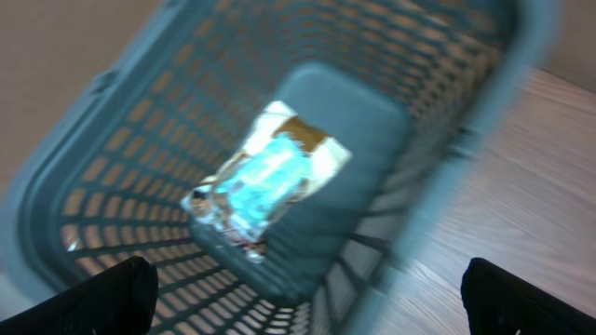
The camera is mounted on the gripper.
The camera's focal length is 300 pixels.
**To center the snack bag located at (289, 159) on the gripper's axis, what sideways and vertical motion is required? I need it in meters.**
The gripper should go 0.015 m to the left and 0.111 m down.

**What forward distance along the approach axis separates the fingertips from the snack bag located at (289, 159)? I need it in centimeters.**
About 33.2 cm, forward only.

